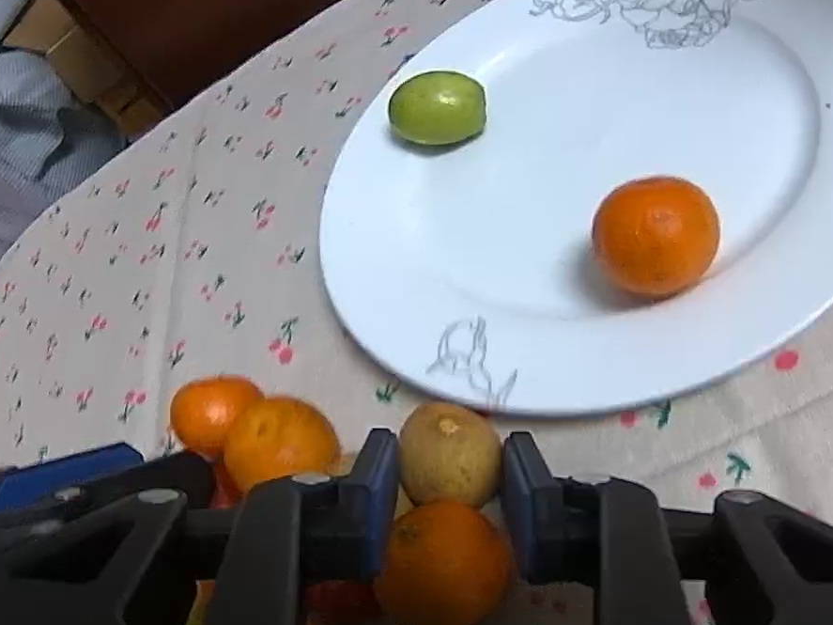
If you numbered the small orange at [280, 434] and the green fruit at [437, 108] from right to left, which would get number 1: the green fruit at [437, 108] or the small orange at [280, 434]? the green fruit
To drag a selection box from the center of the small orange at [280, 434] to the center of the green fruit at [437, 108] in top-origin pixel coordinates, would the y displacement be positive or negative? negative
If the arm picks up the small orange at [280, 434] and sets it down on the green fruit at [437, 108], is its sideways motion in the image rightward? yes
To push the white plate at [734, 74] aside, should the gripper travel along the right or left part of the frame? right
